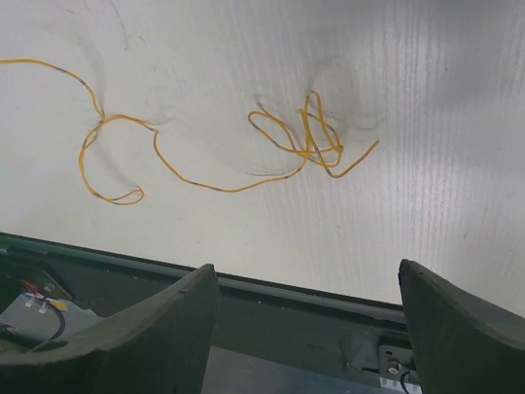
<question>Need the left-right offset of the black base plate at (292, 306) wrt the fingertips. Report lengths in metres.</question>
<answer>0.018 m left</answer>
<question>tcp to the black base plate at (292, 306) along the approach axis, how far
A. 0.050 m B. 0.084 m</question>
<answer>B.</answer>
